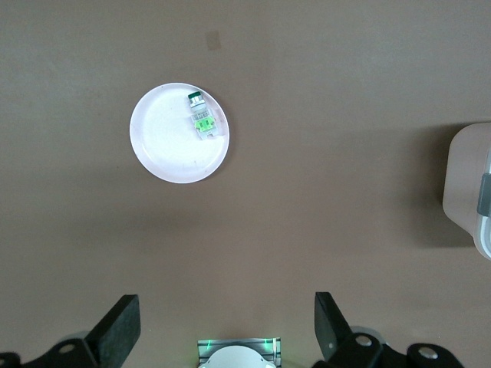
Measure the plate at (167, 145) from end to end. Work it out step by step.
Actual size ≈ 18.4 cm
Endpoints: (179, 83), (179, 182)
Size in pixels = 182 - 83 = 99 px
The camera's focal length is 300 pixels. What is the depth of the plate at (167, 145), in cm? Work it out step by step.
Depth = focal length · actual size / size in pixels = 300 · 18.4 / 99 = 55.8 cm
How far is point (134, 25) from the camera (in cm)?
51.6
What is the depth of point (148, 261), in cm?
63.9
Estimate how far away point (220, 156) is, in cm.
56.6
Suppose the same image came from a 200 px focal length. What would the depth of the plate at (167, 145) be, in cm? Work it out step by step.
Depth = focal length · actual size / size in pixels = 200 · 18.4 / 99 = 37.2 cm
